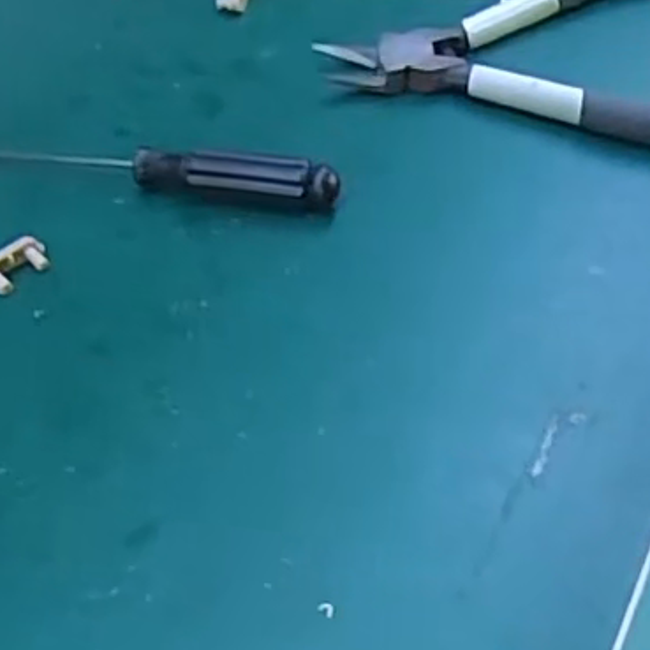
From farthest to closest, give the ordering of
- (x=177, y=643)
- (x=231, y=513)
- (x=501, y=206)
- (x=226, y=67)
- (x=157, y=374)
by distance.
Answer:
(x=226, y=67) → (x=501, y=206) → (x=157, y=374) → (x=231, y=513) → (x=177, y=643)

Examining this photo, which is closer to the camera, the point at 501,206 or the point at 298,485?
the point at 298,485

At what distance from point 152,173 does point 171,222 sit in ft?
0.056

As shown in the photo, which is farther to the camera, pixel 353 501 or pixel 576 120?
pixel 576 120

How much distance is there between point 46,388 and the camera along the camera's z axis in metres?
0.252

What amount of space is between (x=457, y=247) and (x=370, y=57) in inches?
3.46

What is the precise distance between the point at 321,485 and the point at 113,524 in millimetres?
48

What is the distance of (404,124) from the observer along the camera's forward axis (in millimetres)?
322

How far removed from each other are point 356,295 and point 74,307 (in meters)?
0.076

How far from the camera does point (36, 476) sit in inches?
9.24

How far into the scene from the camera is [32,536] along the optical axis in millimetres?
224

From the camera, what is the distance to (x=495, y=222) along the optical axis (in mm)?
291

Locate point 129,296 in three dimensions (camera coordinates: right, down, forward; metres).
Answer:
(-0.053, -0.008, 0.273)

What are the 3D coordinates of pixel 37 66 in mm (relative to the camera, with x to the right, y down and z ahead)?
(-100, -90, 353)

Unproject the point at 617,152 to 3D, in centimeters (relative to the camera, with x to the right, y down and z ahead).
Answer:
(8.8, -5.2, 30.6)

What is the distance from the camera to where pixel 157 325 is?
26.5 centimetres

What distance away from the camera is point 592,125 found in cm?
30.8

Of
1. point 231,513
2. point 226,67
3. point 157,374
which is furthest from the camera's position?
point 226,67

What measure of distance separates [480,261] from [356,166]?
0.053m

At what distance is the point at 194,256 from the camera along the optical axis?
28.1 centimetres

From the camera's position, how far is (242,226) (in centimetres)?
29.0

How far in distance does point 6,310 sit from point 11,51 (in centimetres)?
13.0

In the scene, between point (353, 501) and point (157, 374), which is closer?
point (353, 501)
